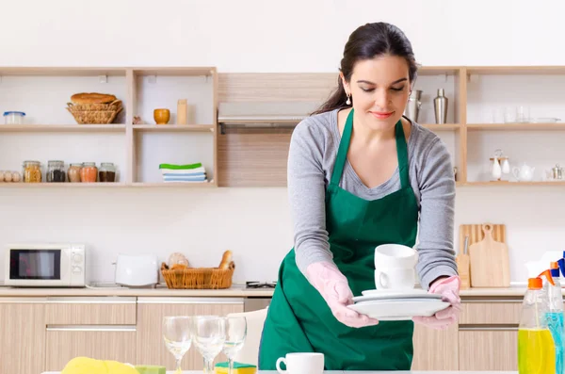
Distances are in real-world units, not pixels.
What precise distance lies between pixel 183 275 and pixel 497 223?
195 centimetres

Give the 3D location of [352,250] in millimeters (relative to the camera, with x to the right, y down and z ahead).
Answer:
(187, 168, 2018)

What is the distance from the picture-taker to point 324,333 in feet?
6.35

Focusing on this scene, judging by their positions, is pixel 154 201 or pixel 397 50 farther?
pixel 154 201

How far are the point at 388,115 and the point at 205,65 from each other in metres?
3.06

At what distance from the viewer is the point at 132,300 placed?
161 inches

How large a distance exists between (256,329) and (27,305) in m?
2.23

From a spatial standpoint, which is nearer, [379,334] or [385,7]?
[379,334]

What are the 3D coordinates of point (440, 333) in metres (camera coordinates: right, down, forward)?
(0.85, 0.78, 4.06)

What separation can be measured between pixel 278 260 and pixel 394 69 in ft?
9.74

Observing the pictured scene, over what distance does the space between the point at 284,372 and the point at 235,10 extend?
3.49m

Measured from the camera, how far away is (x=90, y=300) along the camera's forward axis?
412 cm

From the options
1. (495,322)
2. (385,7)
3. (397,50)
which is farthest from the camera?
(385,7)

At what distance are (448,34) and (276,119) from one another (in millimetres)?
1297

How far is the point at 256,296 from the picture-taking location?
4.11 m

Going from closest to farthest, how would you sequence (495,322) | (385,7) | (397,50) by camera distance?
(397,50) → (495,322) → (385,7)

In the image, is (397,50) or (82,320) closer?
(397,50)

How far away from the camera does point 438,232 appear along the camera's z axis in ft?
6.10

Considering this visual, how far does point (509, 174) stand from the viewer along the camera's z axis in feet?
15.3

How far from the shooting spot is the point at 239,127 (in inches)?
181

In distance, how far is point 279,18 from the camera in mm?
4773

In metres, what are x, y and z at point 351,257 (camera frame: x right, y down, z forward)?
(0.18, 0.19, 2.02)

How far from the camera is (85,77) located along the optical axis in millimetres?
4734
